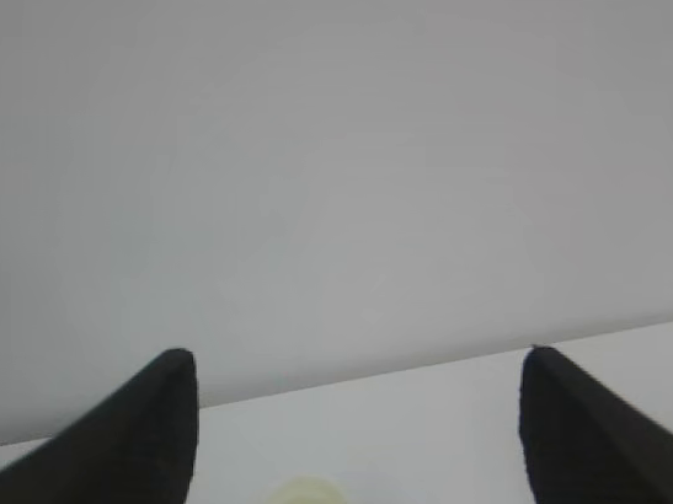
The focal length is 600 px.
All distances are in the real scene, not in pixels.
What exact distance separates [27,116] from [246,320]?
271mm

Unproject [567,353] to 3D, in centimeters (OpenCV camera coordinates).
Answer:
(25.9, 11.3, 67.9)

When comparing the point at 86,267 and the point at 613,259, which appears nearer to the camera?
the point at 86,267

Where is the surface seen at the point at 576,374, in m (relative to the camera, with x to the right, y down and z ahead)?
(0.040, 0.020, 0.102)

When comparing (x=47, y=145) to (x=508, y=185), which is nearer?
(x=47, y=145)

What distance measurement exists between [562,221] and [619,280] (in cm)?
12.1

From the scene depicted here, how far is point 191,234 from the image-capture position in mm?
553

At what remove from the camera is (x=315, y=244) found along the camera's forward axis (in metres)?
0.581

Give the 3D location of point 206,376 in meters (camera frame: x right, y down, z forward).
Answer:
(-0.139, 0.133, 0.653)

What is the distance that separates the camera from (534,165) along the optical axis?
0.572 metres

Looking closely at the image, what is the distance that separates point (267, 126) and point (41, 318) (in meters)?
0.285

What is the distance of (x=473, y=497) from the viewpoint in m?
0.522

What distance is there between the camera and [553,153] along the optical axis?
0.567 meters

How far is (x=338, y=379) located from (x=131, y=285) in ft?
0.840

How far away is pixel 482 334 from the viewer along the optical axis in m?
0.692

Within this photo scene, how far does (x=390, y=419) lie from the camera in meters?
0.609

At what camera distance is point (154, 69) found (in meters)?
0.465

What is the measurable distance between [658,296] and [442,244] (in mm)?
288

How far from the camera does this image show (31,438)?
0.653m

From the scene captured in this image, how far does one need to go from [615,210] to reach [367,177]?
269 millimetres

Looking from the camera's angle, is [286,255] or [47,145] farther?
[286,255]
